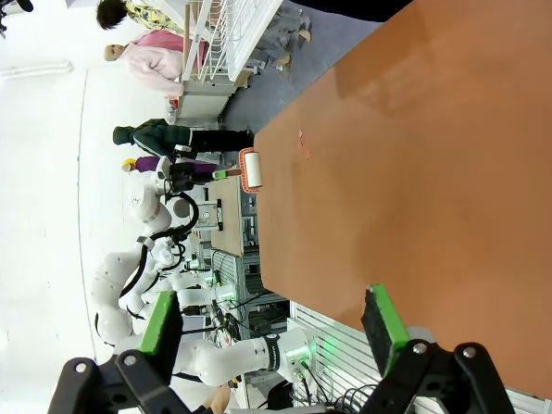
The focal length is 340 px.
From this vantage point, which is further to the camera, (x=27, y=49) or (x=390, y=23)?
(x=27, y=49)

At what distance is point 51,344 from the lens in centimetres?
284.7

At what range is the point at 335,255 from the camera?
0.773m

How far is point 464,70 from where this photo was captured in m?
0.398

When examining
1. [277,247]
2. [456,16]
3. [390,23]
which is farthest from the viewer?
[277,247]

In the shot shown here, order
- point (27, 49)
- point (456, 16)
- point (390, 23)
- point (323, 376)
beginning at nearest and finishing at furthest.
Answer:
point (456, 16), point (390, 23), point (323, 376), point (27, 49)

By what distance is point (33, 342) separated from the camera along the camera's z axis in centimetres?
277.1

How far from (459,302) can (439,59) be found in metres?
0.369

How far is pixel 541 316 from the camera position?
29.6 centimetres

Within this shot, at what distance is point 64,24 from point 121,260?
125.16 inches

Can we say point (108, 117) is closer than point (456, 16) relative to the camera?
No

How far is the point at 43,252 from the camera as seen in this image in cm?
296.1

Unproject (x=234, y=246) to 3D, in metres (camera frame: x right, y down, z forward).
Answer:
(-0.268, 0.258, 2.159)

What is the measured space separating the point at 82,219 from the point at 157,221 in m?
2.684

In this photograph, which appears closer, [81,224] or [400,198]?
[400,198]

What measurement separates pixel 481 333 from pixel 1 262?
4.068 metres

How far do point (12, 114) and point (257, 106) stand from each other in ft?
9.527

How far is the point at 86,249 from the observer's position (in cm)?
314.3

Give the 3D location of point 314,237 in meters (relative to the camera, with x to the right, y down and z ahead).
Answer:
(0.101, 0.080, 0.877)

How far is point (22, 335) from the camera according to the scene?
2728 mm

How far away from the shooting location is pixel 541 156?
0.987ft

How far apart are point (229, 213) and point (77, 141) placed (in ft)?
7.413

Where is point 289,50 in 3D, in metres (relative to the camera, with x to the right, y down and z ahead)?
(0.111, -1.307, 2.594)
